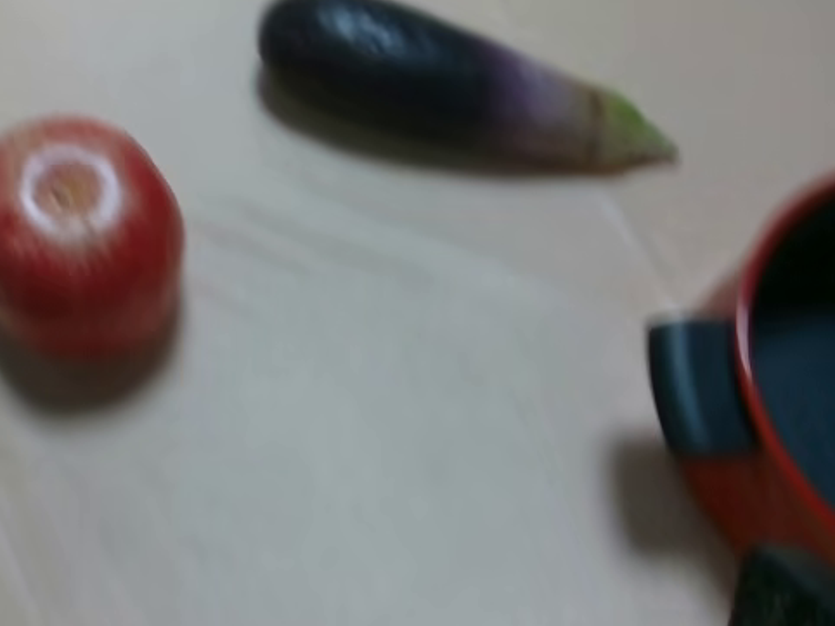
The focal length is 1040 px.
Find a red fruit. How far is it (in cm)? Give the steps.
Location: (70, 212)
Edge pixels: (71, 118), (71, 356)
Apparent span = 356 - 118 = 238 px
Physical span: about 7.7 cm
Distance from the camera = focal length * physical span / apparent span = 1040 * 7.7 / 238 = 33.6 cm
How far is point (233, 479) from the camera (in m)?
0.366
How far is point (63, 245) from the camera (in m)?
0.320
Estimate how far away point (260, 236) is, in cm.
40.3
